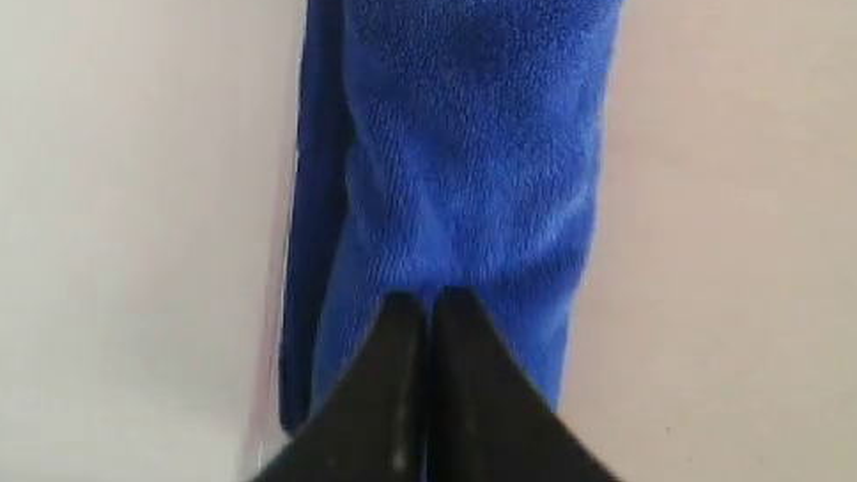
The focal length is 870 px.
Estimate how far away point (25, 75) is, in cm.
25.3
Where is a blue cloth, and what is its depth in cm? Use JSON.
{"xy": [459, 43], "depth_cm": 20.2}
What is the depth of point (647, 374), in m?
0.25
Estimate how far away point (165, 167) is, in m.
0.25
